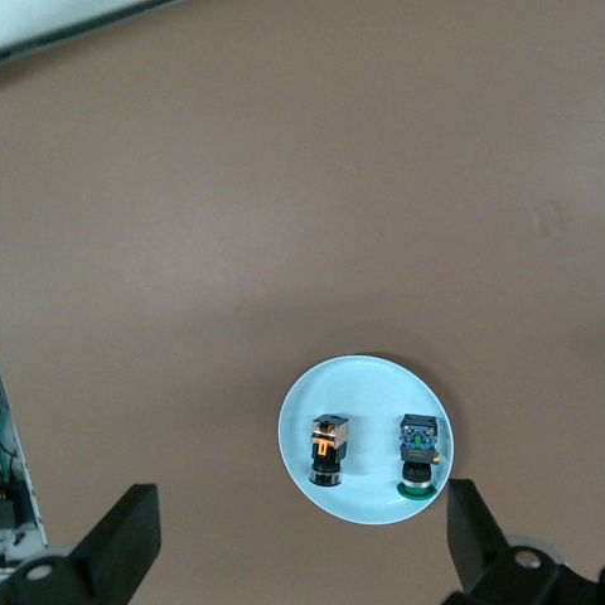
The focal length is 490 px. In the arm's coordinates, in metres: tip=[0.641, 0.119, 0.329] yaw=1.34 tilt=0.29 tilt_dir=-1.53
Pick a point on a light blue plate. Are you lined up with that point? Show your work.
Light blue plate: at (366, 390)
Where the gripper would land: (420, 315)
Error right in the picture ≈ -0.054 m
Error up in the picture ≈ -0.080 m
Picture right, in the arm's axes = (cos(yaw), sin(yaw)) = (cos(1.34), sin(1.34)) = (0.229, 0.973)
Picture up, in the arm's axes = (-sin(yaw), cos(yaw)) = (-0.973, 0.229)
Move = error right × picture right + error up × picture up = -0.054 × (0.229, 0.973) + (-0.080) × (-0.973, 0.229) = (0.065, -0.071) m
Target = tip + move = (0.641, 0.119) + (0.065, -0.071) = (0.706, 0.048) m
Length of the move = √(0.065² + (-0.071)²) = 0.096 m
Lined up (within 0.02 m)? 0.096 ≥ 0.02, so no
